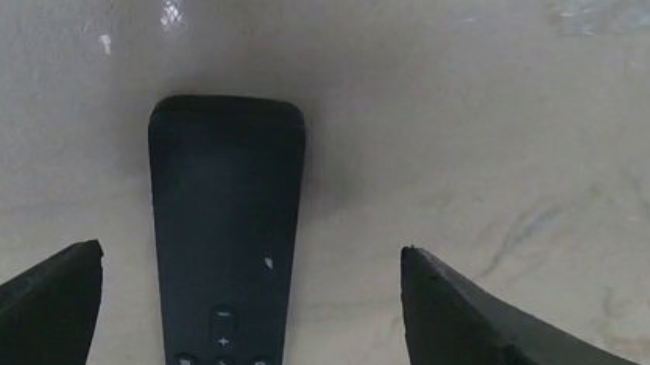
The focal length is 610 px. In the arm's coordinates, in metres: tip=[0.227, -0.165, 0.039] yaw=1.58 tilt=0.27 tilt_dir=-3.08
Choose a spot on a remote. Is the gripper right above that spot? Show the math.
Remote: pixel (226, 156)
Going straight down, the gripper lands at: (251, 220)
Offset right in the image ≈ -0.006 m
Offset up in the image ≈ 0.020 m
Image right, in the arm's axes = (cos(yaw), sin(yaw)) = (cos(1.58), sin(1.58)) = (-0.009, 1.000)
Image up, in the arm's axes = (-sin(yaw), cos(yaw)) = (-1.000, -0.009)
Move = offset right × image right + offset up × image up = -0.006 × (-0.009, 1.000) + 0.020 × (-1.000, -0.009) = (-0.020, -0.006) m
Target = tip + move = (0.227, -0.165) + (-0.020, -0.006) = (0.207, -0.171) m
Distance to move = √((-0.020)² + (-0.006)²) = 0.021 m
Lined up (within 0.02 m)? 0.021 ≥ 0.02, so no
